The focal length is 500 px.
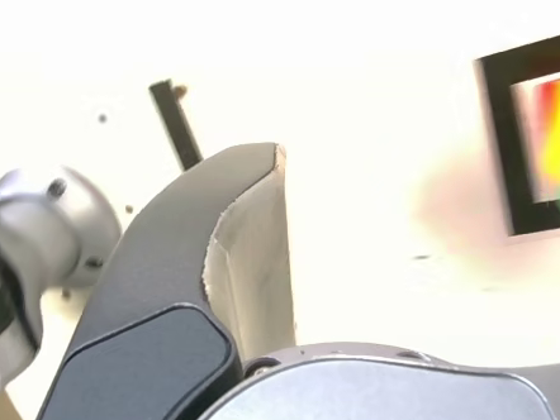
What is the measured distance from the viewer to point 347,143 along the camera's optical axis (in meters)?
0.29

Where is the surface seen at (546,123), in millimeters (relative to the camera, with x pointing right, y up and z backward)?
(141, 46, -258)

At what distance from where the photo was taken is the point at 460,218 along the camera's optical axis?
11.54 inches

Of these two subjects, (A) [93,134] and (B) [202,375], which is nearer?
(B) [202,375]

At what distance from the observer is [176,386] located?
0.210 ft

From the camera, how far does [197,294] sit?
0.07m

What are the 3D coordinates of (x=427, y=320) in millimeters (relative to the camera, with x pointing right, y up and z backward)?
(97, -73, -328)

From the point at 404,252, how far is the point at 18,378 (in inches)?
15.05

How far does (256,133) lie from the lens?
11.98 inches

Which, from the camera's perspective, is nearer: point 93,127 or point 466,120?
point 466,120

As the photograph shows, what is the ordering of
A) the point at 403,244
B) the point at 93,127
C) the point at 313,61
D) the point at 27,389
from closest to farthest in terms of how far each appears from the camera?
the point at 313,61 → the point at 403,244 → the point at 93,127 → the point at 27,389

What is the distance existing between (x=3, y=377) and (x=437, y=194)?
0.921ft

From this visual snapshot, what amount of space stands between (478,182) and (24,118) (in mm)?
304

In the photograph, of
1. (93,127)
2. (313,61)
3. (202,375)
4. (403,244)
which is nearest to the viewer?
(202,375)

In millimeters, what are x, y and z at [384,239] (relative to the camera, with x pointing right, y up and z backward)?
(66, -18, -311)

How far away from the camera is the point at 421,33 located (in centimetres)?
25.7

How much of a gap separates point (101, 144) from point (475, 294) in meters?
0.27

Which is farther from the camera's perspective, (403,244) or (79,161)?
(79,161)

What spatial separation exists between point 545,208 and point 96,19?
0.29 metres

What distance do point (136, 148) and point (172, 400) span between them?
28.9 cm

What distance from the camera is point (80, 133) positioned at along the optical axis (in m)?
0.34

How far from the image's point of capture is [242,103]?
29.9cm

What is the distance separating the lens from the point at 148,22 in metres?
0.29
